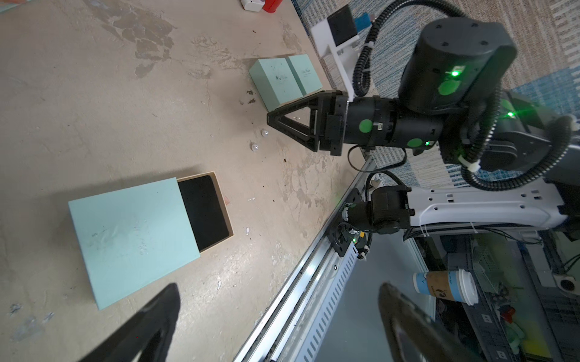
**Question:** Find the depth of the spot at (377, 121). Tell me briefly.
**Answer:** Around 24.1 cm.

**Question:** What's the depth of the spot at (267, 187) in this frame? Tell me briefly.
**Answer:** Looks like 36.3 cm.

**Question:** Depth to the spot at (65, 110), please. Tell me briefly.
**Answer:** It's 20.8 cm away.

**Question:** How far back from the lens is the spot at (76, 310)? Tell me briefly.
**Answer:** Around 18.2 cm.

